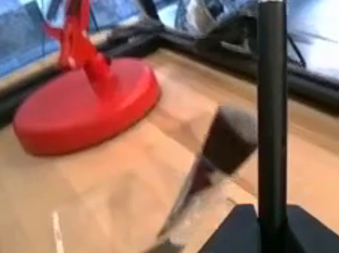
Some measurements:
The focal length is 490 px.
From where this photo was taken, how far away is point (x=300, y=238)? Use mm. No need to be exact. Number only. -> 83
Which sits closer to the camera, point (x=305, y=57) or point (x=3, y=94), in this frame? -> point (x=3, y=94)
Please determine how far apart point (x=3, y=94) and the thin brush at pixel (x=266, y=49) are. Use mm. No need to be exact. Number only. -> 530
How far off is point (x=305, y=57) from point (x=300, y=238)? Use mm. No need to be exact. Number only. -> 2408
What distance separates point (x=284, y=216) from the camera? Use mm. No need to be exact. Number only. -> 94
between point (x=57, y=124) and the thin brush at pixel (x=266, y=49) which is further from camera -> point (x=57, y=124)
